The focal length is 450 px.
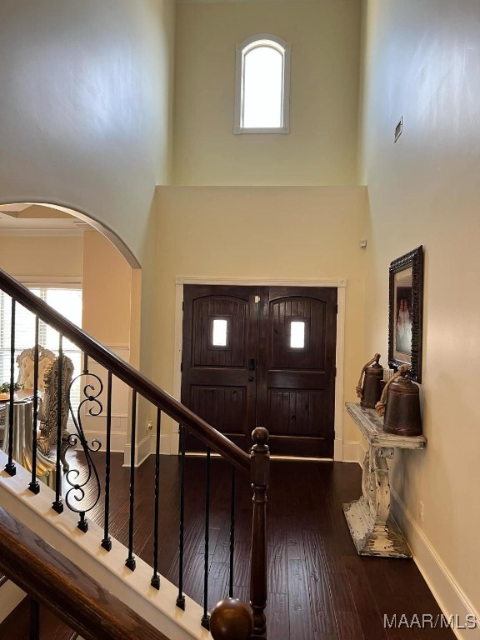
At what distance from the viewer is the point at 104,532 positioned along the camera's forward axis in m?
2.15

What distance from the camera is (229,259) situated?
17.9 ft

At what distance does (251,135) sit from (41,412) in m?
4.70

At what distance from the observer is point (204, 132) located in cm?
641

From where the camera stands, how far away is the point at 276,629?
7.93 feet

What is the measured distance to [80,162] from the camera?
3379 mm

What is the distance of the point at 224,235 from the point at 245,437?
2.45 meters

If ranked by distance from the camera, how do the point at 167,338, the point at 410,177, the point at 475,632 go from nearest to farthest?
the point at 475,632 < the point at 410,177 < the point at 167,338

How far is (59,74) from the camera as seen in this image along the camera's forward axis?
3.02 metres

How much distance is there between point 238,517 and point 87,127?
3.30 metres

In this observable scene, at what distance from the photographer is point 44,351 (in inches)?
183

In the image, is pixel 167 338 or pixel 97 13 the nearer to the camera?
pixel 97 13

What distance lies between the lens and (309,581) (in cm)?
285

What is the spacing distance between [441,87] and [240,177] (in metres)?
3.90

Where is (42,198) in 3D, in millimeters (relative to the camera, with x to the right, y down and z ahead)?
(-1252, -767, 2861)

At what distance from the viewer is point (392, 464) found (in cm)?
386

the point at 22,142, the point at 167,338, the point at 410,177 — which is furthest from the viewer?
the point at 167,338

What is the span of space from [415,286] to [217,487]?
2625mm

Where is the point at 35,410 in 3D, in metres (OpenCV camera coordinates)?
(-0.91, 0.40, 2.00)

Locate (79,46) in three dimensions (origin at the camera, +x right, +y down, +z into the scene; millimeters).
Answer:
(-1167, -1992, 3293)

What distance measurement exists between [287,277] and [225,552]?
3.15m

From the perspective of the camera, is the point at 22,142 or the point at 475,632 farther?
the point at 22,142

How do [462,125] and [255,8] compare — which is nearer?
[462,125]
